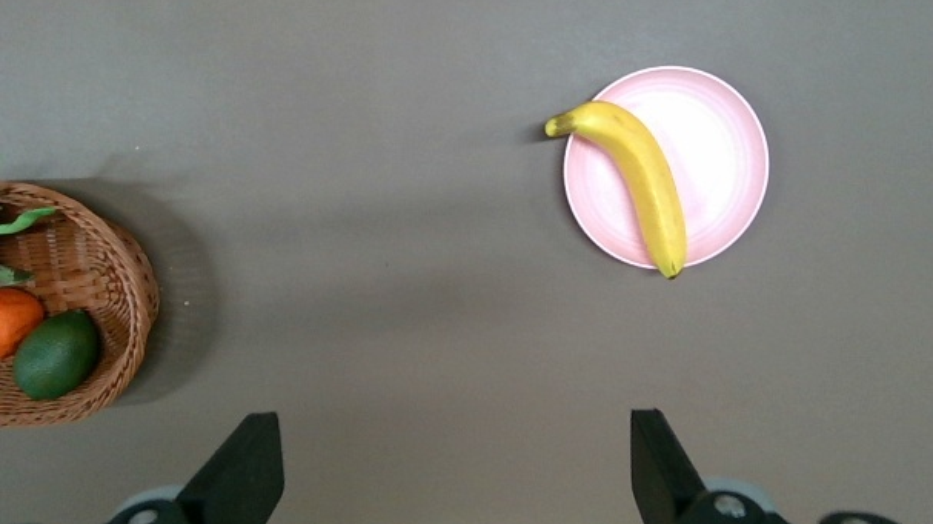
**Question:** How should I move, left or right, to get my gripper in line with the banana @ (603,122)? Answer in a sentence.
**Answer:** Relative to the gripper, the banana is on the right.

**Question:** tell me up or down in the wrist image to point at the banana
Answer in a sentence.
**Answer:** In the wrist camera image, pointing straight at the banana requires the gripper to move up.

